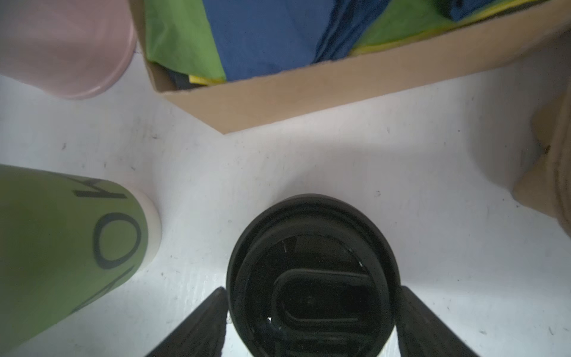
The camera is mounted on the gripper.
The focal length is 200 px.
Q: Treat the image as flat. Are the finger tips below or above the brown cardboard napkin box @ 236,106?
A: below
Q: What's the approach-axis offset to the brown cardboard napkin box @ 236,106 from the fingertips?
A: 4.8 centimetres
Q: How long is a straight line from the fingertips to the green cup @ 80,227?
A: 10.0 centimetres
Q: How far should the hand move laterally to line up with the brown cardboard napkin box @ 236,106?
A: left by 3.5 centimetres
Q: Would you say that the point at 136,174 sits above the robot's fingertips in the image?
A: yes
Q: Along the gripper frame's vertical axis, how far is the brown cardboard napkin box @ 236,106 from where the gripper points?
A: up by 7.5 centimetres
